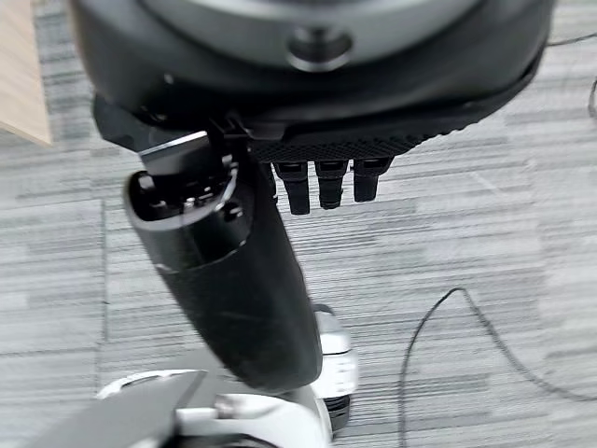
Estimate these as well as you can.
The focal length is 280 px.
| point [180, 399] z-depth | 5.2 inches |
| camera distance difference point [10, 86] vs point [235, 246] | 15.8 inches |
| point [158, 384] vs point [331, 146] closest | point [331, 146] |
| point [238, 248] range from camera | 2.5 inches |
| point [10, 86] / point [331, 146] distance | 26.5 inches |
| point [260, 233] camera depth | 2.7 inches |
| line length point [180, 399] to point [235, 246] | 4.3 inches |
